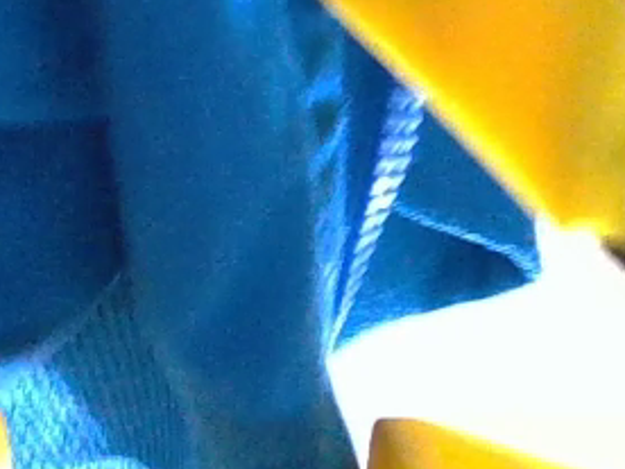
**Question:** Estimate the distance between the camera and the spot at pixel (528,28). In cm, please. Leave out the unit.
**Answer:** 6.5

**Question:** Depth to the spot at pixel (191,89), please. In cm, please. Leave out the unit.
**Answer:** 8.3

**Question:** What depth does the camera see the spot at pixel (435,48) at (cm)? Leave out the unit.
**Answer:** 7.4

**Question:** Does the spot at pixel (551,125) lie beyond 3.2 cm of the camera? Answer yes or no.
**Answer:** Yes.

**Question:** I'd like to know the distance between the spot at pixel (551,125) and the spot at pixel (435,48). In cm, please. Leave out the unit.
**Answer:** 1.3

